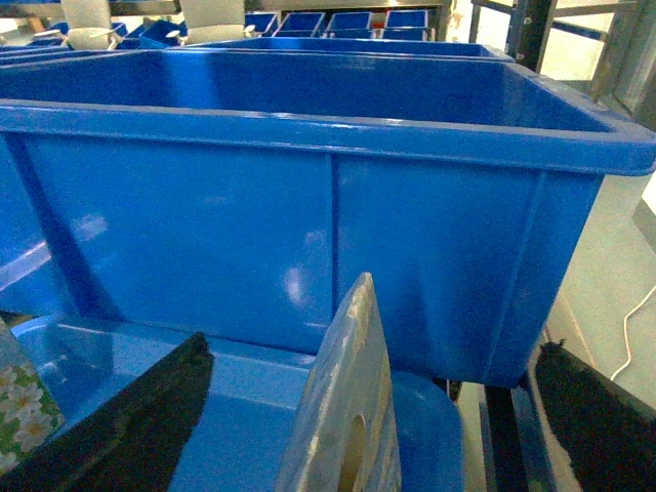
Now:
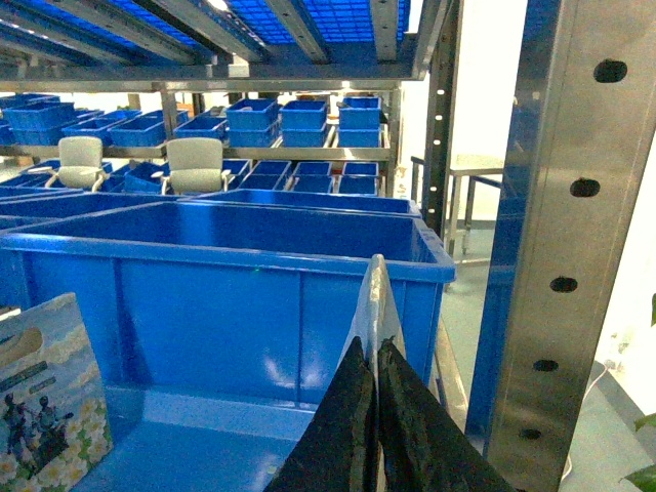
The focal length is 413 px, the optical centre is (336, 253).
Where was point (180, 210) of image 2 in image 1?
[167, 61]
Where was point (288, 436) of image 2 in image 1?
hidden
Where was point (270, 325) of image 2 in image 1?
[282, 245]
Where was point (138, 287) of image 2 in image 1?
[61, 182]
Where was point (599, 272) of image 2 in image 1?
out of view
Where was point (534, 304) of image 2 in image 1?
out of view
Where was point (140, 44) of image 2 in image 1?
out of view
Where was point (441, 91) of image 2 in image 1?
out of view
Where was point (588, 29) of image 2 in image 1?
out of view
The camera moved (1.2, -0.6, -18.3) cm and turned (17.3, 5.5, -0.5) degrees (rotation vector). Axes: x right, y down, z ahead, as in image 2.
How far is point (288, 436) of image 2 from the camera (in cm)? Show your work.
In image 1: hidden, so can't triangulate
Depth ≈ 40.8 cm
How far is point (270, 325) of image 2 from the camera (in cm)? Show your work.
In image 1: (282, 245)
Lens distortion: small
Without the rotation = (282, 245) rotated by (-17.3, -5.5, 0.5) degrees = (237, 373)
Disparity in y = 373 - 325 = 48 px
Pixels from centre = 373 - 253 = 120 px
Depth = (focal length × move down - pixels from centre × move ahead) / disparity = (413 × (-0.6) - 120 × (-18.3)) / 48 = (-247.8 - (-2196)) / 48 = 1948.2 / 48 = 40.6 cm
